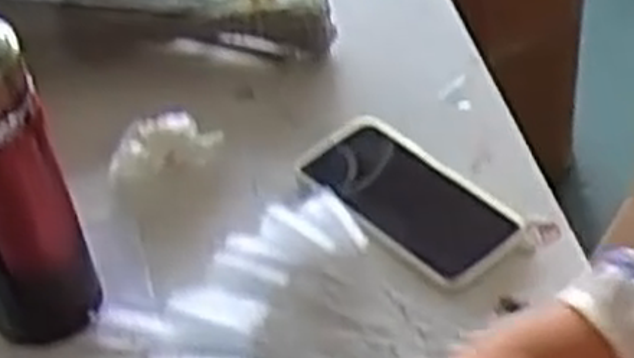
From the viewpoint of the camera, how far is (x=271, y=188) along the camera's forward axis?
84.6 cm

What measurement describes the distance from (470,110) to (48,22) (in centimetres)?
33.1

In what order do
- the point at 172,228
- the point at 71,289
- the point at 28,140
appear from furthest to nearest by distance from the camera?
the point at 172,228
the point at 71,289
the point at 28,140

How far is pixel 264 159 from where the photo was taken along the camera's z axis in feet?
2.815

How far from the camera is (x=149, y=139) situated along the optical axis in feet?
2.710

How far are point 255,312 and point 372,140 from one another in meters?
0.192

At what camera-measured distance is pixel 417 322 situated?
27.70 inches

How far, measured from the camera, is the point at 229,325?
67.3 cm

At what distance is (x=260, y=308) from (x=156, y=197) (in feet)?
0.535

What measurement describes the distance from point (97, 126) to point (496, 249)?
335 millimetres

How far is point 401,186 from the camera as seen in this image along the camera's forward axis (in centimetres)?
79.9

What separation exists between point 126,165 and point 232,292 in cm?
16.8

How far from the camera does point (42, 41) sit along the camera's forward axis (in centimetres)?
90.0

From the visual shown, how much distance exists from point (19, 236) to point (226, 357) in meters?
0.140

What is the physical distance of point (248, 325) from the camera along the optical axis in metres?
0.678

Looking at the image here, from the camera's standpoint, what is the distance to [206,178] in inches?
32.90

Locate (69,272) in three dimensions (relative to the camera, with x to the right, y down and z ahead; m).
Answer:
(-0.151, 0.057, 0.716)

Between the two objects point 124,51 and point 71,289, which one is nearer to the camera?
point 71,289

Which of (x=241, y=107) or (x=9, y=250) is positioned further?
(x=241, y=107)

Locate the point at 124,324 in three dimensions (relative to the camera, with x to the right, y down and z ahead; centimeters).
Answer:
(-11.7, 8.8, 70.7)

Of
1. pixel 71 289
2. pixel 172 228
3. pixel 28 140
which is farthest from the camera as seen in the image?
pixel 172 228

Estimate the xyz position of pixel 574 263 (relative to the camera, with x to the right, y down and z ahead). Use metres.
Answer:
(0.172, 0.057, 0.751)

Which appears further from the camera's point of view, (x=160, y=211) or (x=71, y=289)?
(x=160, y=211)
